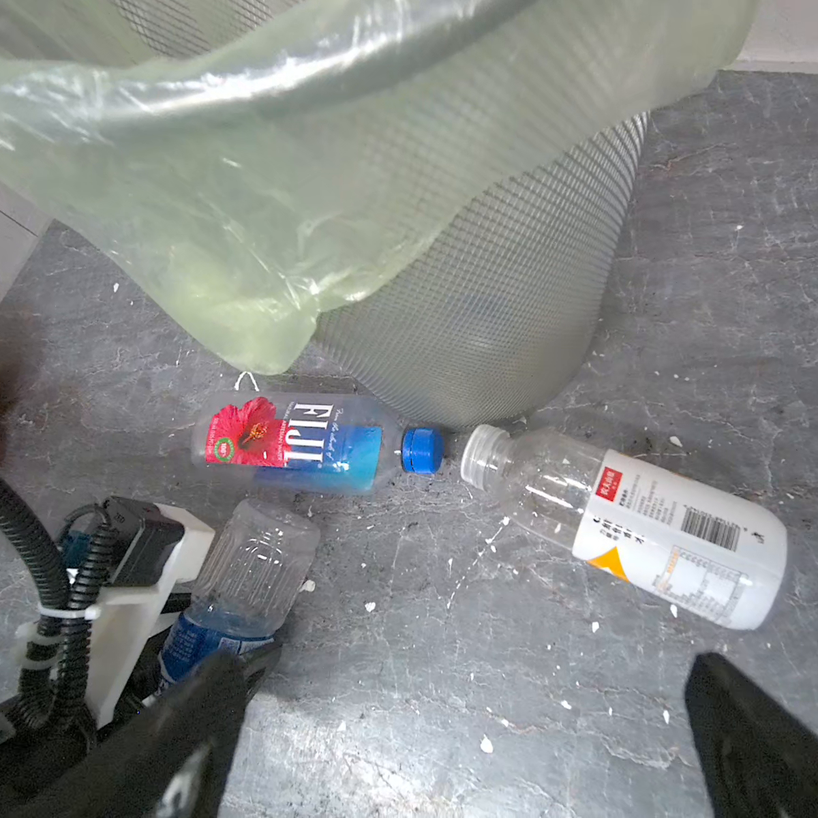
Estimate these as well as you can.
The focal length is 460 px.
1. Turned a quarter turn clockwise, would the white label at <640, 523> sit above the blue cap at <422, 452> in the picture?
no
2. If a crop box centered on the blue cap at <422, 452> were slid until it was centered on the white label at <640, 523>, would it slide right or left?
right
3. If I poke the translucent pale green bag at <236, 213> on its right side, will it slide toward the centre of the photo?
no
